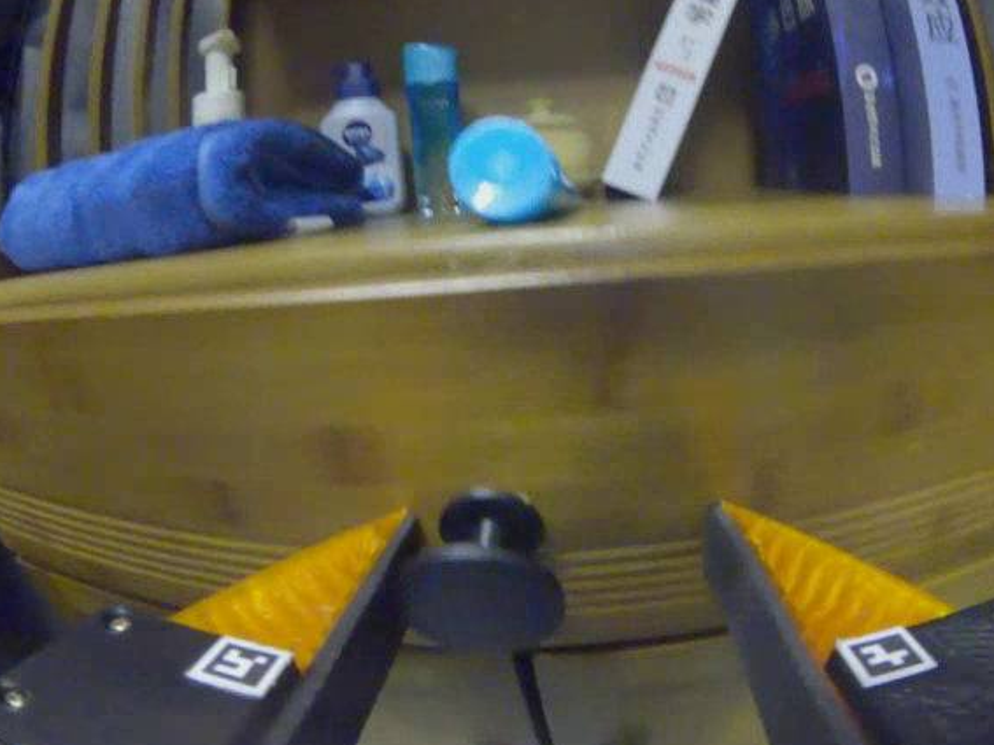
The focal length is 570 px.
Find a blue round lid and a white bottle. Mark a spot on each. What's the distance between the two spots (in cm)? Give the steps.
Blue round lid: at (505, 170), depth ~ 16.9 cm
White bottle: at (362, 132), depth ~ 38.9 cm
Gap in the image plane ~ 16.6 cm
Depth gap = 38.9 - 16.9 = 22.0 cm
Straight-line distance = sqrt(gap in the image plane**2 + depth gap**2) = sqrt(16.6**2 + 22.0**2) = 27.6 cm
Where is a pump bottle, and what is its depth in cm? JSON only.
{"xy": [218, 79], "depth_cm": 34.7}
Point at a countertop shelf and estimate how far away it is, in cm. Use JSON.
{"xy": [660, 237], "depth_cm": 13.5}
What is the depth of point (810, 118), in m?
0.305
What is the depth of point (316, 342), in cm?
13.2
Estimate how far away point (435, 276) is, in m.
0.132
